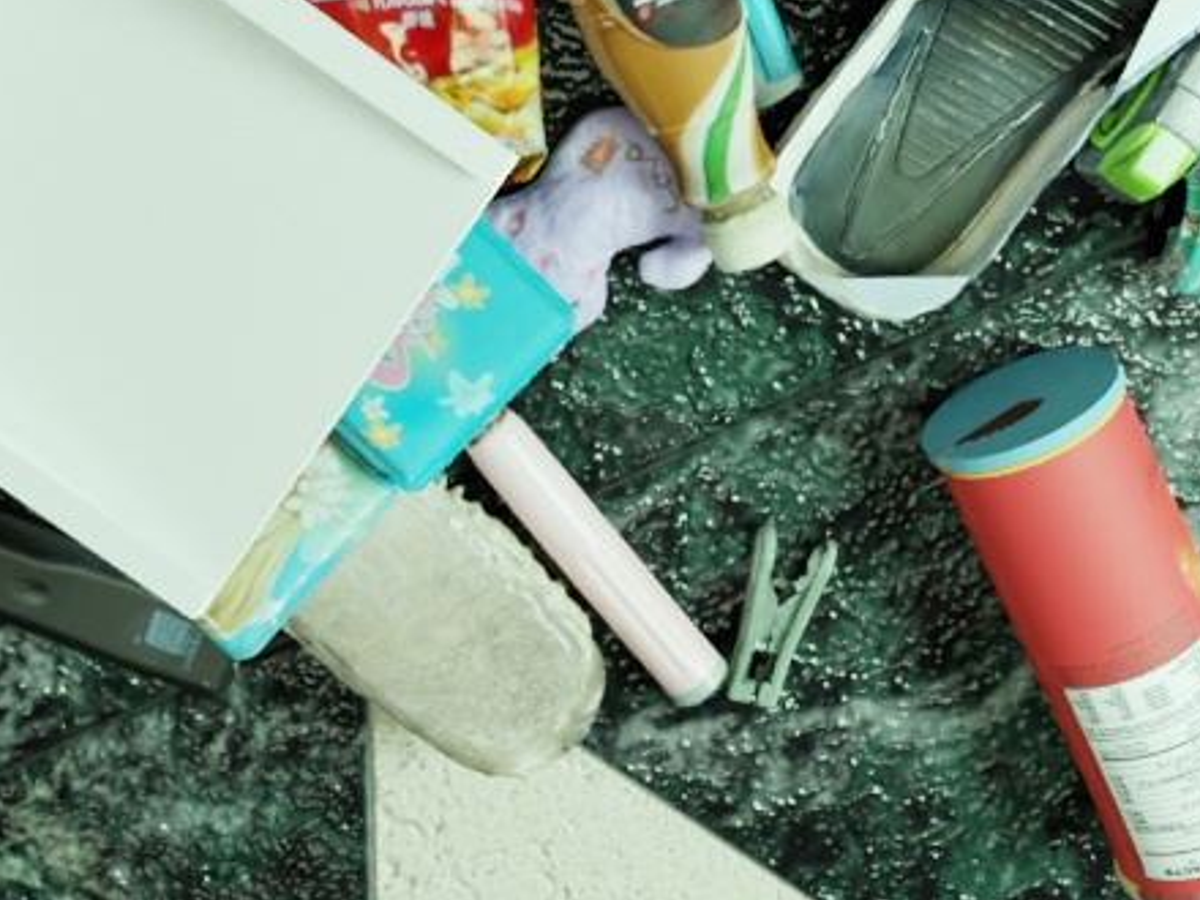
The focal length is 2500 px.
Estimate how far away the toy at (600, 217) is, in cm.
94.8
